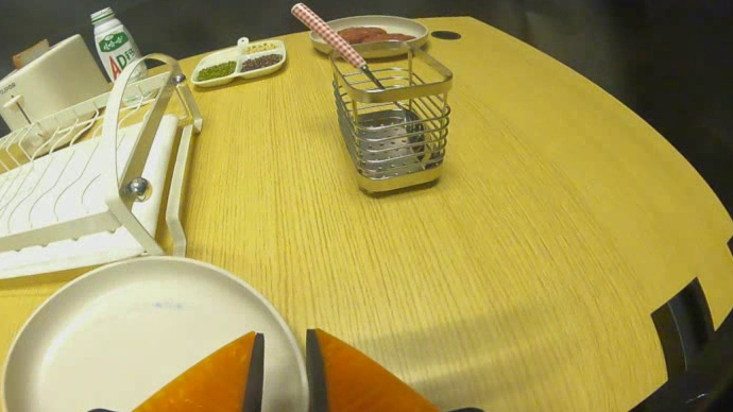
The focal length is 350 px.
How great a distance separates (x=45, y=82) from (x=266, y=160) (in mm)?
366

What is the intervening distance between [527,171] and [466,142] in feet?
0.22

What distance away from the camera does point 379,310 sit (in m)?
0.19

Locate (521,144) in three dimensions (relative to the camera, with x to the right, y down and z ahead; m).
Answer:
(0.156, -0.066, 0.317)

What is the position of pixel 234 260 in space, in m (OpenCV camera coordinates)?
(-0.090, 0.044, 0.224)

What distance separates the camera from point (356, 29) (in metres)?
0.56

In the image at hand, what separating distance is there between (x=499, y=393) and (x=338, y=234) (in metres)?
0.16

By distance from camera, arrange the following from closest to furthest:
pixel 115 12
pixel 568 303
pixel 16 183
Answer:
pixel 568 303 < pixel 16 183 < pixel 115 12

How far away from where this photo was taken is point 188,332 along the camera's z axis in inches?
6.83

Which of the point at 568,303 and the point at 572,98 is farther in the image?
the point at 572,98

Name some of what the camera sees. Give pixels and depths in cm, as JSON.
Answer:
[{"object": "table", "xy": [503, 251], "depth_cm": 22.0}]

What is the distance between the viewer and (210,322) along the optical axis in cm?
17.9

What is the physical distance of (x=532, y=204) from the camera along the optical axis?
252 mm

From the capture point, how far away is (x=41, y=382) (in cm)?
12.0

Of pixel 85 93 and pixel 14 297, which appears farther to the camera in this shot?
pixel 85 93

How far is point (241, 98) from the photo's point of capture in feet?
1.42

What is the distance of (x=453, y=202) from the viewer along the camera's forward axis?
0.26m

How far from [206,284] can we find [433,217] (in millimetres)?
162
